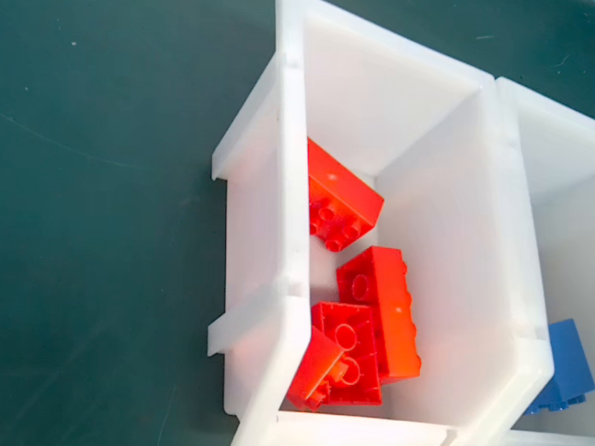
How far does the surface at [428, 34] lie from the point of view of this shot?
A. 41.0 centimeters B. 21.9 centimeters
A
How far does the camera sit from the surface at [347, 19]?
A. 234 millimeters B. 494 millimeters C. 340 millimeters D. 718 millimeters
A
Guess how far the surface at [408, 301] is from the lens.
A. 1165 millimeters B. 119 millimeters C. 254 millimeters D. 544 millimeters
C
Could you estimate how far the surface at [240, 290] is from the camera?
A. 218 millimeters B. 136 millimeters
A
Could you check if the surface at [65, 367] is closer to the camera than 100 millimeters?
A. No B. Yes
A
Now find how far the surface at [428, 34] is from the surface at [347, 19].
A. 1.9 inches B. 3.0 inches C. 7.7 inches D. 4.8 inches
C
